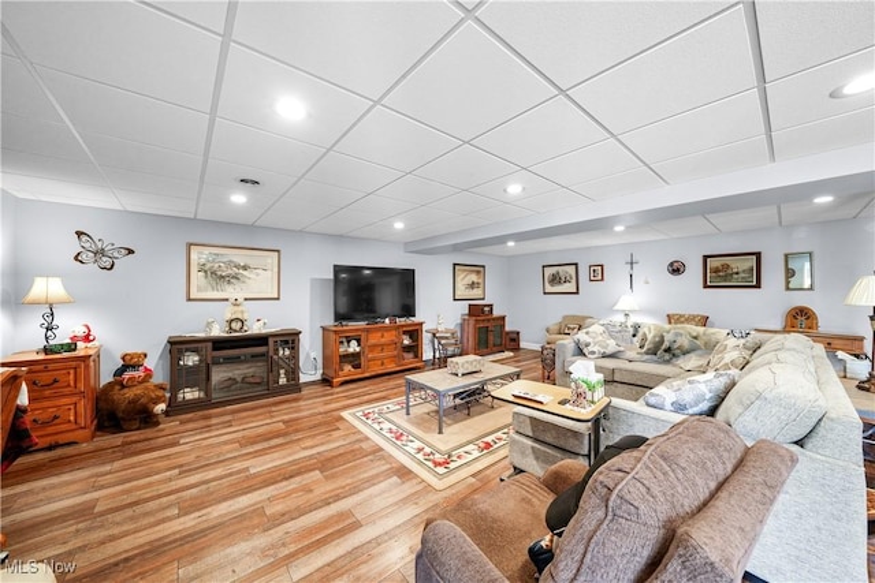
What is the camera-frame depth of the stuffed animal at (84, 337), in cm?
322.1
